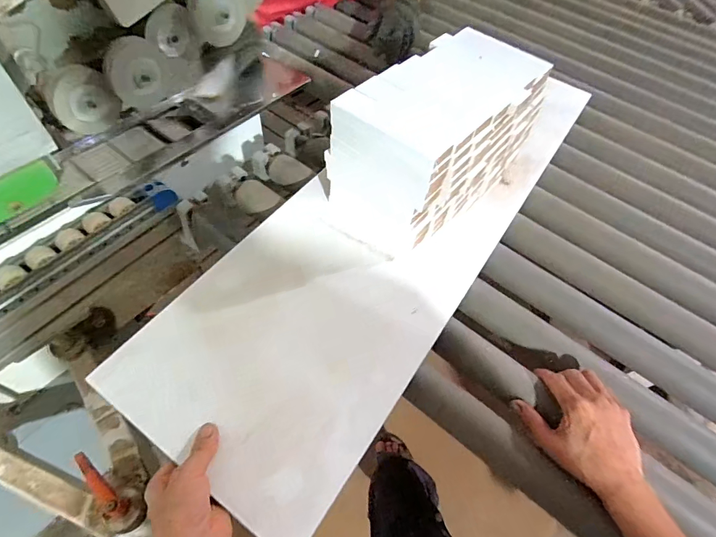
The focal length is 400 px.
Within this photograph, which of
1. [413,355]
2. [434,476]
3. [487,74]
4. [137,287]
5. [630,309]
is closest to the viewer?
[413,355]

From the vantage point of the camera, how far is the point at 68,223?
0.603m

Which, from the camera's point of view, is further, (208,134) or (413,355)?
(208,134)

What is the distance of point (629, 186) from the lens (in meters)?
0.759

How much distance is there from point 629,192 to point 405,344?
584 mm

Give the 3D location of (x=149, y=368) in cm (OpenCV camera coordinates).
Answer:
(-23.4, 11.2, 45.0)

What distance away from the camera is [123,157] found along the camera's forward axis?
658mm

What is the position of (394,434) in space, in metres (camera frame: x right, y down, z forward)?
(0.108, 0.497, 1.202)

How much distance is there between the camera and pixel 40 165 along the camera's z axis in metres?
0.550

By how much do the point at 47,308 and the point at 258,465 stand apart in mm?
425

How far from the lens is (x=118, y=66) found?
0.595 metres

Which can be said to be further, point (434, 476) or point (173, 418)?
point (434, 476)

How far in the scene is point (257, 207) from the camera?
65.3 cm

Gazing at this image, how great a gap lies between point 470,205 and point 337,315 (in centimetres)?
27.6

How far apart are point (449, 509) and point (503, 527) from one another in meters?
0.167

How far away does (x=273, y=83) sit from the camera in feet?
3.724

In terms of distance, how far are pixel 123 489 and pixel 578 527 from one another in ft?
1.829

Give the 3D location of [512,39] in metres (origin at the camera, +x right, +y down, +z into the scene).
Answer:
(0.478, -0.707, 1.243)

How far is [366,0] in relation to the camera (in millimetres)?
1054

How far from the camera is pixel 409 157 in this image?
457 mm

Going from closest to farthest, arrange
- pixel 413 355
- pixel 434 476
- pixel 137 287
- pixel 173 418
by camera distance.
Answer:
pixel 173 418, pixel 413 355, pixel 137 287, pixel 434 476

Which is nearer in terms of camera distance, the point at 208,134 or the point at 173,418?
the point at 173,418

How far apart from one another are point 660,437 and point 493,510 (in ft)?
2.866
